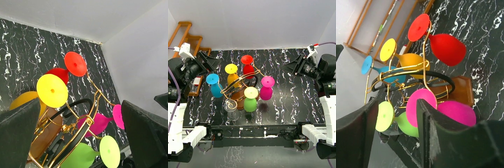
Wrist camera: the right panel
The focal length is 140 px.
* **fingertip-to-rack at column 401, row 73 lateral offset:** right 0.004 m
* **the rack at column 401, row 73 distance from viewpoint:** 0.333 m
